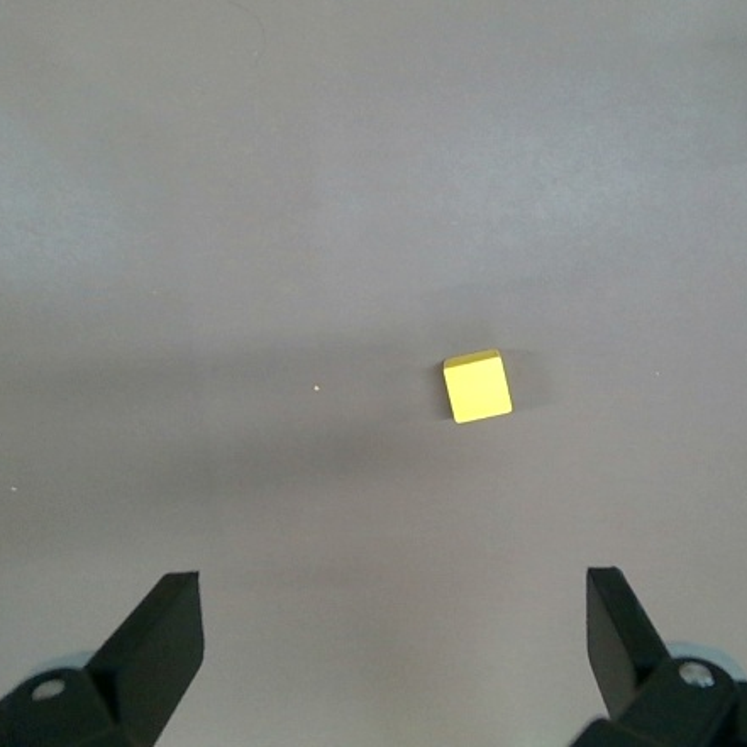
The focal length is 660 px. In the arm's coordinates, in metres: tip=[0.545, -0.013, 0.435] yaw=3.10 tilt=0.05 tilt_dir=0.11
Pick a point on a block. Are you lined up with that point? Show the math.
Block: pixel (476, 390)
Spot straight below the gripper: (447, 348)
Error right in the image: about 0.025 m
Error up in the image: about -0.030 m
Image right, in the arm's axes = (cos(yaw), sin(yaw)) = (cos(3.10), sin(3.10)) = (-0.999, 0.042)
Image up, in the arm's axes = (-sin(yaw), cos(yaw)) = (-0.042, -0.999)
Move = error right * image right + error up * image up = 0.025 * (-0.999, 0.042) + (-0.030) * (-0.042, -0.999) = (-0.024, 0.031) m
New position = tip + move = (0.545, -0.013) + (-0.024, 0.031) = (0.521, 0.018) m
Distance to move = sqrt((-0.024)^2 + 0.031^2) = 0.039 m
Lined up (within 0.02 m)? 0.039 >= 0.02, so no
